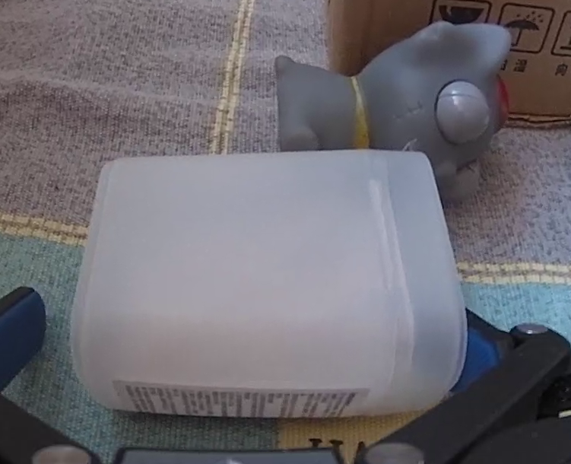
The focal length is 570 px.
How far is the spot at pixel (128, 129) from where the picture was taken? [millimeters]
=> Around 194 millimeters
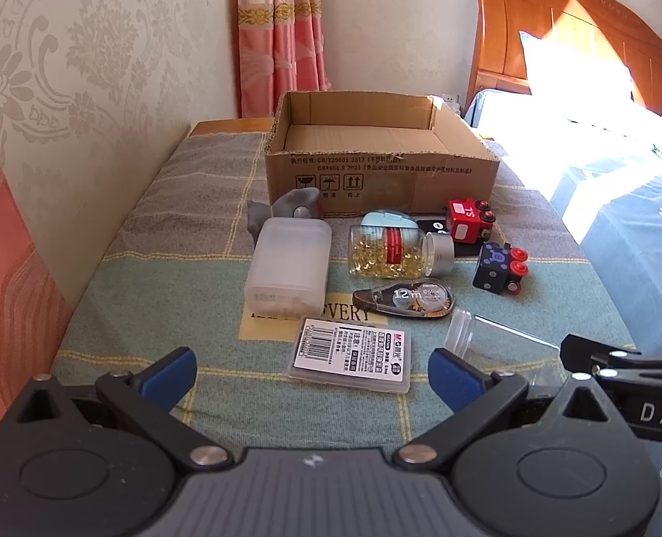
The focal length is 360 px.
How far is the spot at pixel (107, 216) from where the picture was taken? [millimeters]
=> Around 339 millimeters
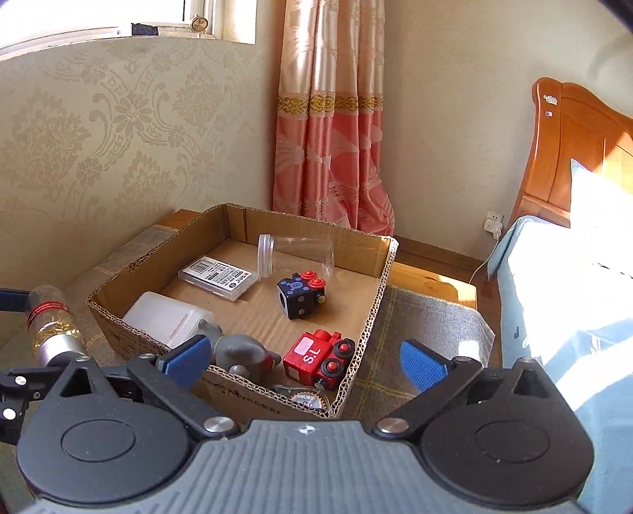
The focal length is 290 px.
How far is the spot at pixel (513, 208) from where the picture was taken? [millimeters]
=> Around 1124 millimeters
